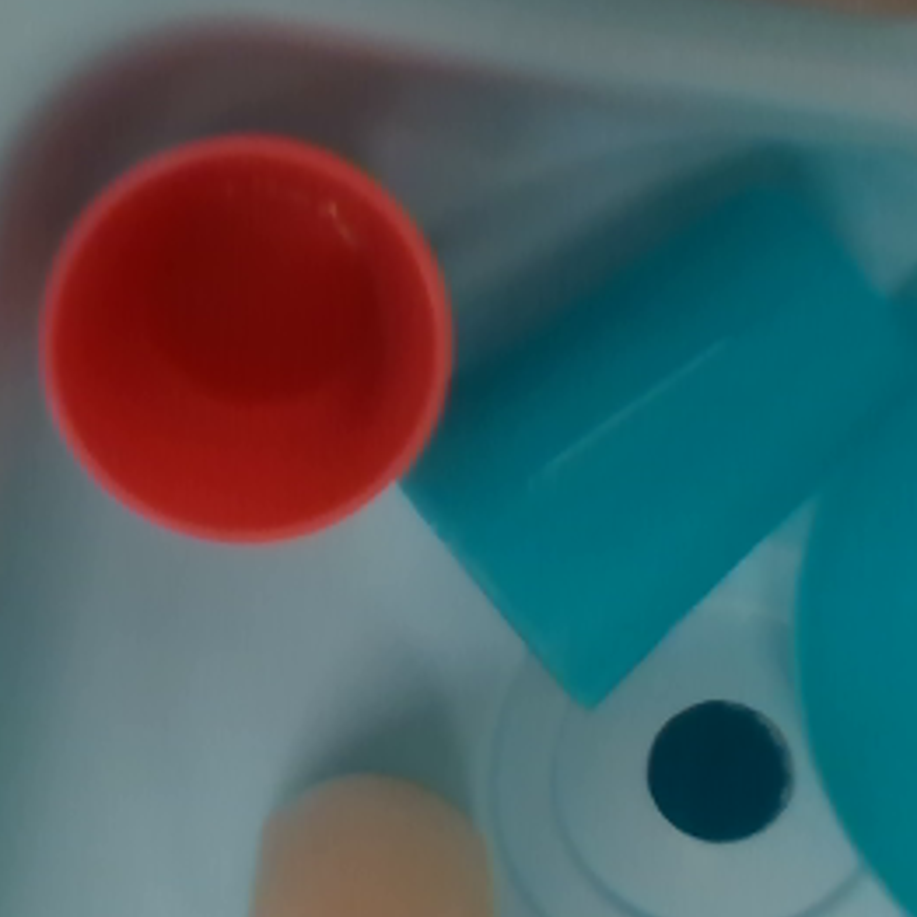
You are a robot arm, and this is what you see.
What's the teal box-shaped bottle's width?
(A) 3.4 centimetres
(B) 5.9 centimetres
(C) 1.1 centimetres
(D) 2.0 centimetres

(A) 3.4 centimetres

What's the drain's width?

1.8 centimetres

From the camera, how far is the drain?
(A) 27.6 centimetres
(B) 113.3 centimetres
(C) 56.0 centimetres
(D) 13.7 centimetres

(A) 27.6 centimetres

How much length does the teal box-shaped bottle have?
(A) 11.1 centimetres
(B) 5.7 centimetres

(B) 5.7 centimetres

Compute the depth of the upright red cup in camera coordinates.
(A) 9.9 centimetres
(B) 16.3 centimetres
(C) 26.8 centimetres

(C) 26.8 centimetres

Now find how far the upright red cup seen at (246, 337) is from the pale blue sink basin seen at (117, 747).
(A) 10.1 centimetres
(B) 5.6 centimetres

(B) 5.6 centimetres

